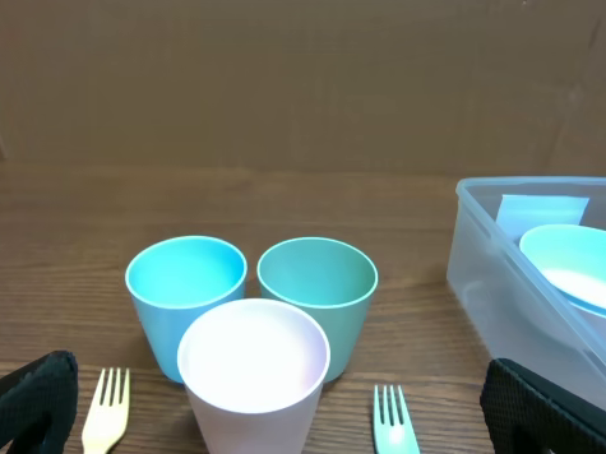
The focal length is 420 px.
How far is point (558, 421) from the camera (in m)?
0.070
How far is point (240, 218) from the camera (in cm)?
49.0
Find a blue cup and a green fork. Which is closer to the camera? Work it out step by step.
Blue cup: at (186, 273), depth: about 30.1 cm
Green fork: at (393, 434), depth: about 25.6 cm
Depths: 25.6 < 30.1
Answer: green fork
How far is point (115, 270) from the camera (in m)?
0.400
